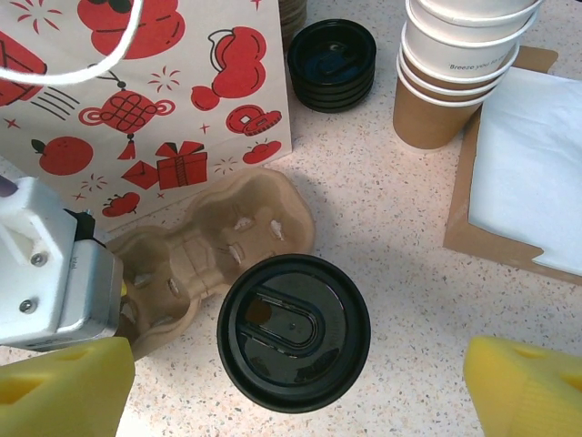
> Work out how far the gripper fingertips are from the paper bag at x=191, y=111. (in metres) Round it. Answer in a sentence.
From the end effector fingertips to the paper bag at x=191, y=111 it is 0.24 metres.
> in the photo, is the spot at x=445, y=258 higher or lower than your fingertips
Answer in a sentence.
The spot at x=445, y=258 is higher in the photo.
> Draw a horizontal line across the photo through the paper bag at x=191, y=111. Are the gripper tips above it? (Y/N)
N.
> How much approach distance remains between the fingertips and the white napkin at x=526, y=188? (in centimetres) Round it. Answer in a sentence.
The remaining forward travel before the fingers are even with the white napkin at x=526, y=188 is 23 centimetres.
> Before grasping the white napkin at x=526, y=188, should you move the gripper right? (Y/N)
Y
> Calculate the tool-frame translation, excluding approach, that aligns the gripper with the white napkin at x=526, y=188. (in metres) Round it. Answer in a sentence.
The alignment correction needed for the white napkin at x=526, y=188 in gripper coordinates is 0.21 metres right and 0.04 metres down.
